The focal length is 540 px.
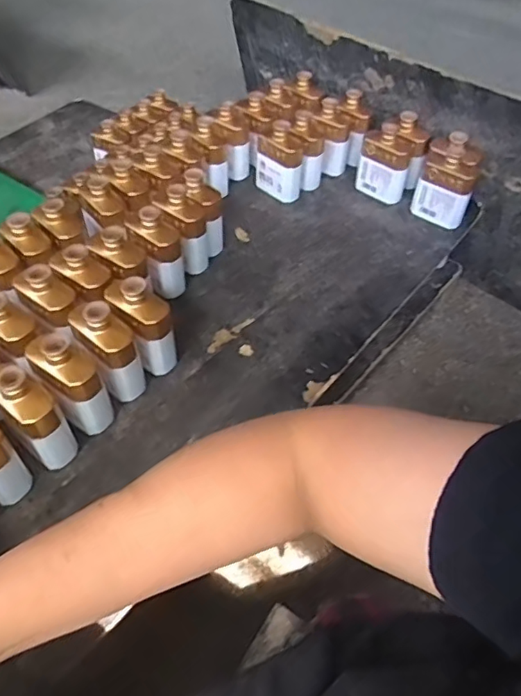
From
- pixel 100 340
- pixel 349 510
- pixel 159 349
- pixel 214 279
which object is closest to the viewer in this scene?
pixel 349 510

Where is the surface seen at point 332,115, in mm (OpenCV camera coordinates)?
(177, -567, 1279)

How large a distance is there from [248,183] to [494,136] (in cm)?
56.5

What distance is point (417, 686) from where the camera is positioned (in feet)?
1.223

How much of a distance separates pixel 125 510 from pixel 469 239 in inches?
52.05

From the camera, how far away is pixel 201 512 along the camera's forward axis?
291 millimetres

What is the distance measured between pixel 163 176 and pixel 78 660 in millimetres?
834

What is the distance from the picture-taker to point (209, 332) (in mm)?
1004

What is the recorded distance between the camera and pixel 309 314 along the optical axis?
1035 mm

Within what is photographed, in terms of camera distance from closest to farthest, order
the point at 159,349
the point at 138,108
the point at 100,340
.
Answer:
the point at 100,340 < the point at 159,349 < the point at 138,108

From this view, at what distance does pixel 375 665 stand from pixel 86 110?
6.386 ft

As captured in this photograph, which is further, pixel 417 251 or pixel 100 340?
pixel 417 251

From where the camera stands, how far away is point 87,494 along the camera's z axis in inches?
31.84

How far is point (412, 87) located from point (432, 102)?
57 millimetres

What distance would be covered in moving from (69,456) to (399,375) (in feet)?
2.618

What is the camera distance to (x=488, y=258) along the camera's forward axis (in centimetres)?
140.3

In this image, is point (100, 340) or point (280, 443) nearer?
point (280, 443)

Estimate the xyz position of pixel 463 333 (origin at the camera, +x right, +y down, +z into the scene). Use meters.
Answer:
(0.547, -0.042, 1.435)

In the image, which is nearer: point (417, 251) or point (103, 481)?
point (103, 481)

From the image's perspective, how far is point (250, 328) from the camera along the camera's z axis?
101.9 cm

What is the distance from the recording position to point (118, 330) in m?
0.814

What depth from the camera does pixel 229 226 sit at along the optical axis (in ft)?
3.913

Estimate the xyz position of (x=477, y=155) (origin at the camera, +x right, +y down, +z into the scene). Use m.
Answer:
(0.476, -0.421, 1.147)
